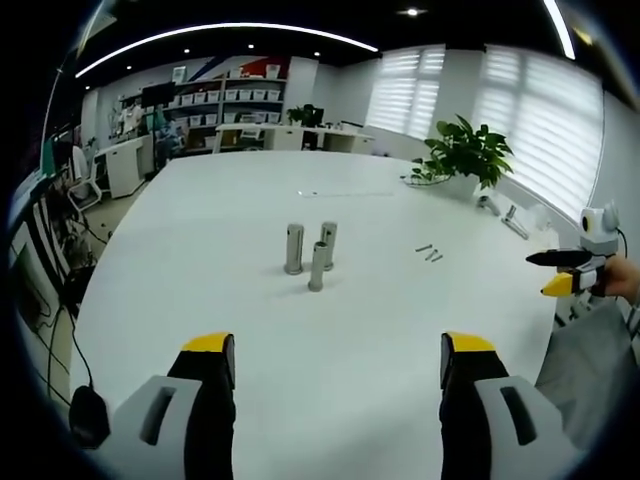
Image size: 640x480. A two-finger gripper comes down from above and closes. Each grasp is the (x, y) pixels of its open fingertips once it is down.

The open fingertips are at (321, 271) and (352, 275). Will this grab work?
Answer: No

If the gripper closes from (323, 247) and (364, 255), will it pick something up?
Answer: No

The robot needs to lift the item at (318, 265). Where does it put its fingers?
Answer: [[302, 265], [333, 269]]

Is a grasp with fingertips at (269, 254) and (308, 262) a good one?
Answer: No

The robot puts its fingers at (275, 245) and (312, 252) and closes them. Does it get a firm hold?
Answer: Yes

